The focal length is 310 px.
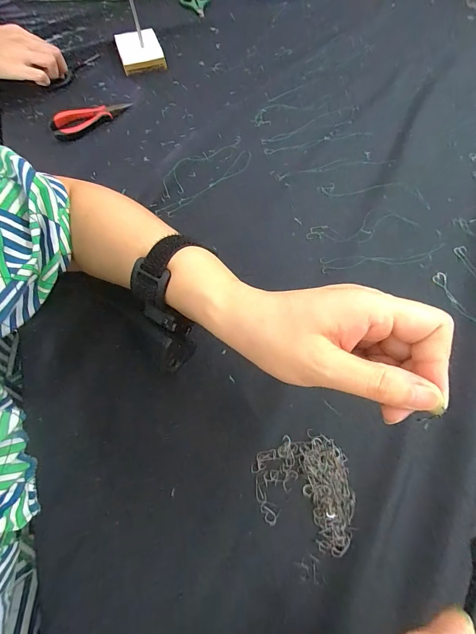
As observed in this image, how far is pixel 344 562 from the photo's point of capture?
25.2 cm

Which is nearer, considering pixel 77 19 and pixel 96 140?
pixel 96 140

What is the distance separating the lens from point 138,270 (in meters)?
0.230

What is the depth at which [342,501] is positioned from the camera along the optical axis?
0.258 m

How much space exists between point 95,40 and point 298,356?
0.692 metres

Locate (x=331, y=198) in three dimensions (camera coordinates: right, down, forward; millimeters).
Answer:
(116, -150, 377)

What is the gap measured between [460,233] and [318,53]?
39.8 centimetres

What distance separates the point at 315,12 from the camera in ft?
1.860

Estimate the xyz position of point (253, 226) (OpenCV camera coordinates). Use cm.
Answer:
(1.8, -11.0, 35.9)

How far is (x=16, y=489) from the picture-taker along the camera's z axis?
0.752ft

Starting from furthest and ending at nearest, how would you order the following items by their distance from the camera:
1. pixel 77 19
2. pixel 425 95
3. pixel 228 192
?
pixel 77 19 → pixel 425 95 → pixel 228 192

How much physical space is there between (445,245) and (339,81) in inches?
12.58

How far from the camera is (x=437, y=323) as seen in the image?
164 mm

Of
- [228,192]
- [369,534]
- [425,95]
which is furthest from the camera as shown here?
[425,95]

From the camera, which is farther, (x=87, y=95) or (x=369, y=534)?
(x=87, y=95)

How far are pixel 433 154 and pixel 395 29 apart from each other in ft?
1.125

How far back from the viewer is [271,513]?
10.14 inches

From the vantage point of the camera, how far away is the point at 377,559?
0.249 metres

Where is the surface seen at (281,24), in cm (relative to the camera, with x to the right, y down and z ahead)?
(8.1, -55.2, 52.8)

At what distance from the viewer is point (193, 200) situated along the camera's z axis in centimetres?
37.5

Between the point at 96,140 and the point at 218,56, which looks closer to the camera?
the point at 96,140

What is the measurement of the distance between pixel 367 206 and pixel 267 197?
4.78 inches

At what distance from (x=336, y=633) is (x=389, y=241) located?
0.335 metres
